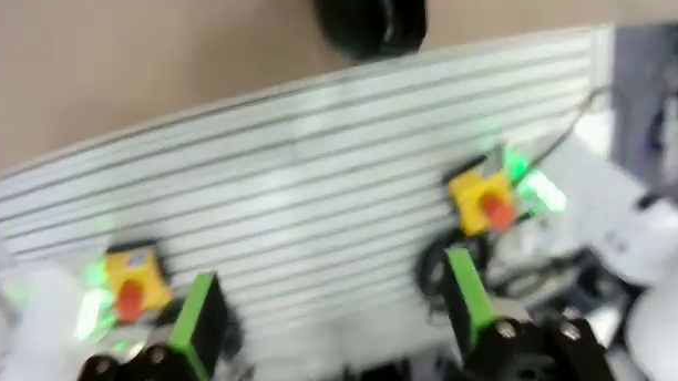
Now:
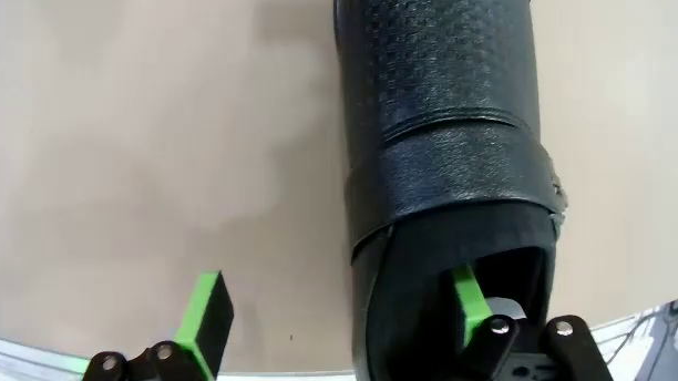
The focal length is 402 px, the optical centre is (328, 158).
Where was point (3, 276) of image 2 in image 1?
[52, 83]
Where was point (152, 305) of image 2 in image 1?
[172, 51]
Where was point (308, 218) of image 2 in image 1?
out of view
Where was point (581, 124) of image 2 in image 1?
out of view
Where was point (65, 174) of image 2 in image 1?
out of view
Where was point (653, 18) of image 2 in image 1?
out of view
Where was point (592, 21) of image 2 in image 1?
out of view
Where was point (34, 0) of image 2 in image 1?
out of view
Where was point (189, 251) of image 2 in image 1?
out of view
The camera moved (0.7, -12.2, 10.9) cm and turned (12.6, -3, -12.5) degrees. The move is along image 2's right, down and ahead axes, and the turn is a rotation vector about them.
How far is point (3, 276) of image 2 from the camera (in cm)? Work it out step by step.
Same point in image 1: (52, 83)
Lens distortion: too large to triangulate
Estimated depth ≈ 18.8 cm
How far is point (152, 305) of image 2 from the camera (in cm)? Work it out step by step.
Same point in image 1: (172, 51)
Lens distortion: too large to triangulate
Estimated depth ≈ 19.9 cm
